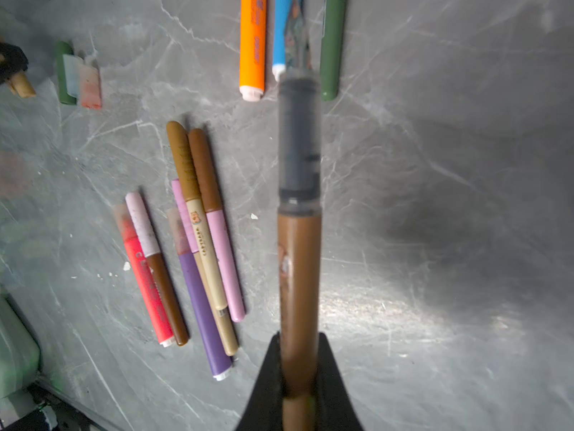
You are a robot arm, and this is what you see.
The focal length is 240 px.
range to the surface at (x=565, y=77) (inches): 4
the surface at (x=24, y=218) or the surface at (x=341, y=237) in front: surface at (x=341, y=237)
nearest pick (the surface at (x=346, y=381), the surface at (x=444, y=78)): surface at (x=444, y=78)
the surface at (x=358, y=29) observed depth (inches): 5
